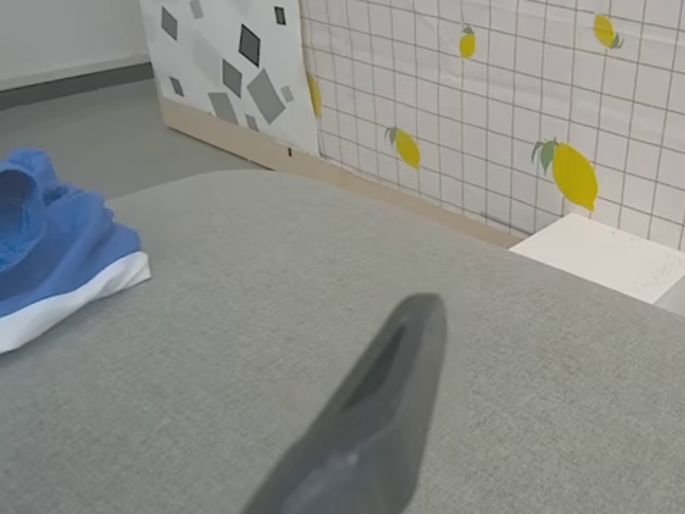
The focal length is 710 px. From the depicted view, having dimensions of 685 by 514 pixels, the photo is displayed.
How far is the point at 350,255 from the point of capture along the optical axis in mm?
501

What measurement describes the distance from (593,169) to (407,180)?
0.393m

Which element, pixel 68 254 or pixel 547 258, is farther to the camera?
pixel 547 258

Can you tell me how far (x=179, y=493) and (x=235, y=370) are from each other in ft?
0.264

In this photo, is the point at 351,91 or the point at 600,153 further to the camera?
the point at 351,91

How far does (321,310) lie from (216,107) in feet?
4.169

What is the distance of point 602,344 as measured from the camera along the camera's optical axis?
0.382 m

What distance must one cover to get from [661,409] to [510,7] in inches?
30.26

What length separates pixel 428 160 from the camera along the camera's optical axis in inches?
47.68

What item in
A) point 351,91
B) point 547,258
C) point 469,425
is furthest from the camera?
point 351,91

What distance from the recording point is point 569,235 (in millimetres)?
963

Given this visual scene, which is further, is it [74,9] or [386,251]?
[74,9]

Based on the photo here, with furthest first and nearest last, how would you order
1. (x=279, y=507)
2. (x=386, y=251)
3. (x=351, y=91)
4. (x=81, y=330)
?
(x=351, y=91) → (x=386, y=251) → (x=81, y=330) → (x=279, y=507)

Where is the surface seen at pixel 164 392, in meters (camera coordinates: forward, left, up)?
(0.384, 0.082, -0.066)

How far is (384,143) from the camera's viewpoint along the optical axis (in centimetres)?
127.5

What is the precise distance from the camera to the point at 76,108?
2025 millimetres

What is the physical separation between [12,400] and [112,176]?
127.5cm

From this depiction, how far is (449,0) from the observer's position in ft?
3.426

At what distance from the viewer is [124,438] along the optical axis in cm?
36.0

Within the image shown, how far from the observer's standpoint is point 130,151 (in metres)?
1.731

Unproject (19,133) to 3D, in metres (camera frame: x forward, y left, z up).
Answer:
(1.892, 0.712, 0.284)

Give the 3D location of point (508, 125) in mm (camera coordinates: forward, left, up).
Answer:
(1045, -243, 196)

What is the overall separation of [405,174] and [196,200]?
69.7 cm
